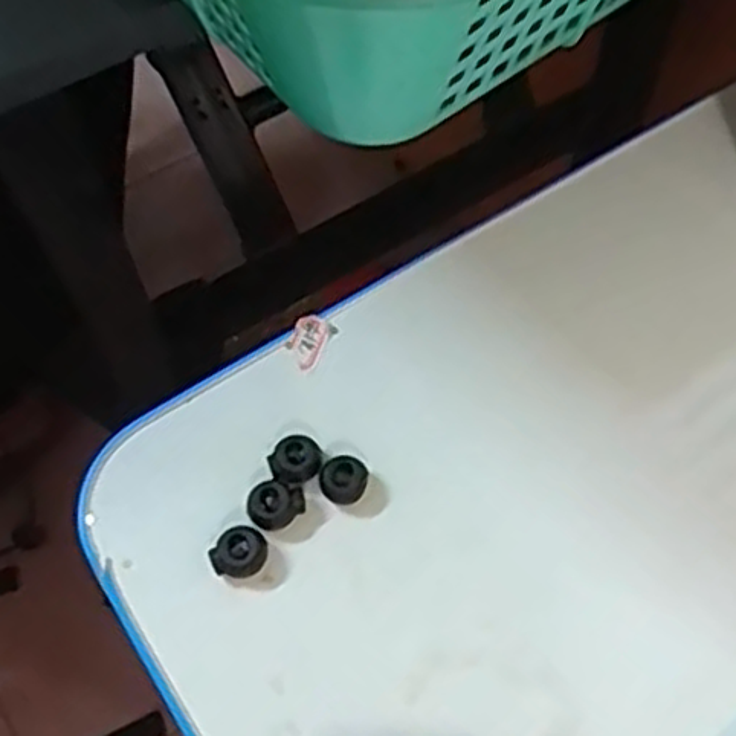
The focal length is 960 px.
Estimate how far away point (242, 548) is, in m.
0.332
